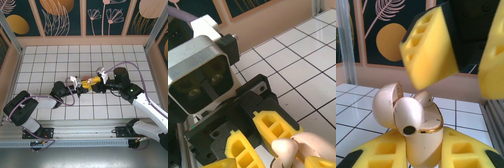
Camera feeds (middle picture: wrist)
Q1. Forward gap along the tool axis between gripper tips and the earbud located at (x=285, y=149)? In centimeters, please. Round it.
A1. 1 cm.

